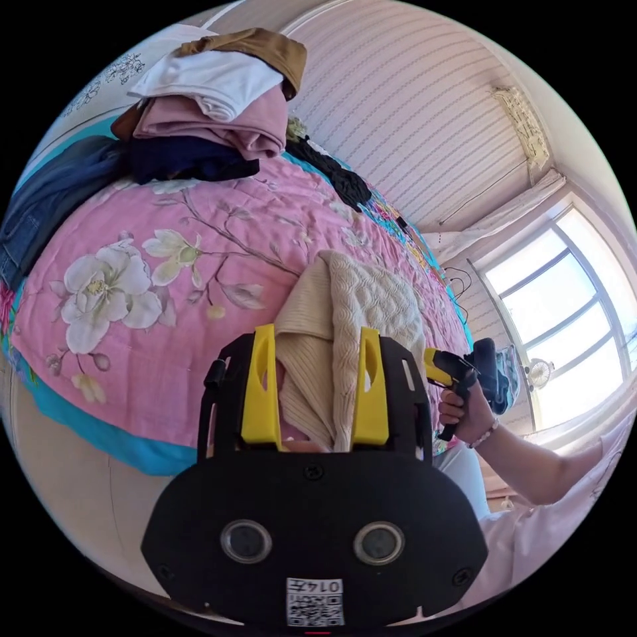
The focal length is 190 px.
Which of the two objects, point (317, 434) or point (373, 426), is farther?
point (317, 434)

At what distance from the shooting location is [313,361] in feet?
0.52

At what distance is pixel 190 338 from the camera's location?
0.13m

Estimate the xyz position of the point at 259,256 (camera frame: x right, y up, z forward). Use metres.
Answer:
(-0.073, 0.079, 0.206)

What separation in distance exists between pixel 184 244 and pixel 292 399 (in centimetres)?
18.4

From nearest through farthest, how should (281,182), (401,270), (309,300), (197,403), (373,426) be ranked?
1. (373,426)
2. (197,403)
3. (309,300)
4. (281,182)
5. (401,270)

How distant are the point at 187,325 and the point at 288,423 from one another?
4.67 inches

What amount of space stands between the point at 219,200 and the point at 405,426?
1.046 feet

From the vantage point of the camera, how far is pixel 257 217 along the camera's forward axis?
23.8 cm

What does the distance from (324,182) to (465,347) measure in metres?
0.95

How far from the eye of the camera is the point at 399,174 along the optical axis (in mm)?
1208

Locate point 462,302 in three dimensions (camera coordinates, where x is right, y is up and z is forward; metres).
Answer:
(1.360, 0.198, 1.486)

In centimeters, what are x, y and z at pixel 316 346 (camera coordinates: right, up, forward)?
(-0.4, -2.0, 16.7)

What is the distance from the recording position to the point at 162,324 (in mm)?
118

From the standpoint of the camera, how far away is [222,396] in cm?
7.0

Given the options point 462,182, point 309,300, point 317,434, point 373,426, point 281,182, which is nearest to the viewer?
point 373,426

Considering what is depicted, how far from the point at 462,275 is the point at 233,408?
84.29 inches

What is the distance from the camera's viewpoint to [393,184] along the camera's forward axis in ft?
4.25

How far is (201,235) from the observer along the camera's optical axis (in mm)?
165

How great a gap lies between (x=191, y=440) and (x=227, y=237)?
208 mm

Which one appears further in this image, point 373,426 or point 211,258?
point 211,258

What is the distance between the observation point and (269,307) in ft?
0.63

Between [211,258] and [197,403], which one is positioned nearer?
[197,403]
